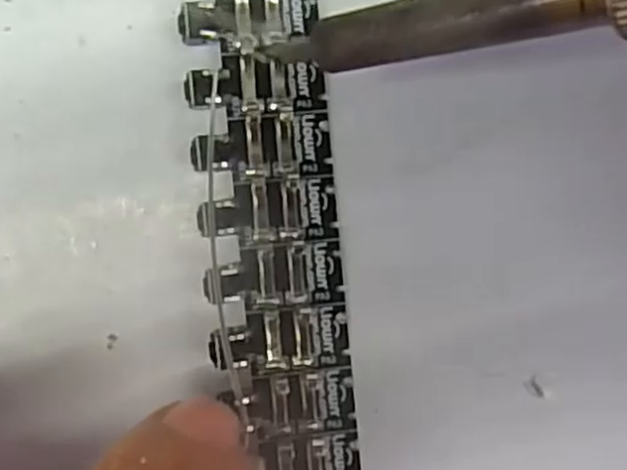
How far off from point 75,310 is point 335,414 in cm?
4.9

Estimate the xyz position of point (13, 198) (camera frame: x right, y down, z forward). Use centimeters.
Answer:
(-5.3, -0.6, 13.2)

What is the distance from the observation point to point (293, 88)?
131mm

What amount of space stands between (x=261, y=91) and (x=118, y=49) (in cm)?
2.7

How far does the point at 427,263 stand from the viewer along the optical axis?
134mm

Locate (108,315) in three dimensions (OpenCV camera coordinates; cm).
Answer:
(-3.6, 1.4, 13.3)

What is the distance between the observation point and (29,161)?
13.2 centimetres

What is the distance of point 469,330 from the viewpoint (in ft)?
0.442

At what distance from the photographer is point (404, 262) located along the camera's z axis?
0.440ft

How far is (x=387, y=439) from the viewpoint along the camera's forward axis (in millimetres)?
133

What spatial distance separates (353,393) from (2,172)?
0.073m

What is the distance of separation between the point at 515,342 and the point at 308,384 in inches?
1.47

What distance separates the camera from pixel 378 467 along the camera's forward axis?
133 millimetres

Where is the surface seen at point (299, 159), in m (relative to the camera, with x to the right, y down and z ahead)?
(-0.003, -0.013, 0.131)

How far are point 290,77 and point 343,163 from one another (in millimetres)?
17

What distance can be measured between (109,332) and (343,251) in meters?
0.044

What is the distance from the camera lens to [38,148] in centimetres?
13.2

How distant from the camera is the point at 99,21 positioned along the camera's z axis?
0.432 feet
